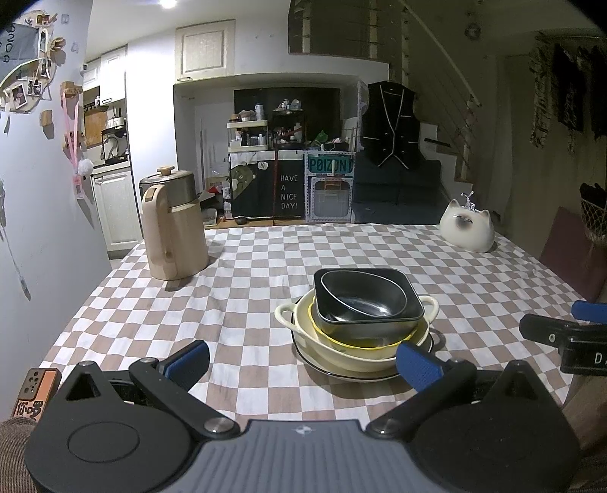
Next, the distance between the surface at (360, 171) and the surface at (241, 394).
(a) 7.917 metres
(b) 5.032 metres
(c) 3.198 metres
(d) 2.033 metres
(d)

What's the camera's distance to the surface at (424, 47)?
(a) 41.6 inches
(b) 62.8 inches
(b)

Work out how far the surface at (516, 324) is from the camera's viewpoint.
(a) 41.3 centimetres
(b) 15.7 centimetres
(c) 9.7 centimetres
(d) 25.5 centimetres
(a)

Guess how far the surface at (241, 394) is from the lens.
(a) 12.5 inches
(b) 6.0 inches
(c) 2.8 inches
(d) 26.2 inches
(a)

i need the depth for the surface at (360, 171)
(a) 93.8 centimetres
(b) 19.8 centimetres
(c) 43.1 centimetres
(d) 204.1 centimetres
(d)

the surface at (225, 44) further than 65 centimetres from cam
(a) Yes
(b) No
(a)

